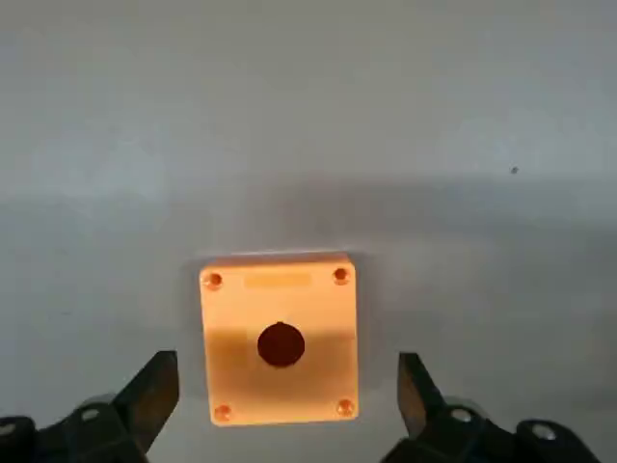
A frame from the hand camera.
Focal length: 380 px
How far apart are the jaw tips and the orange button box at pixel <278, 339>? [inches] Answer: 0.8 inches
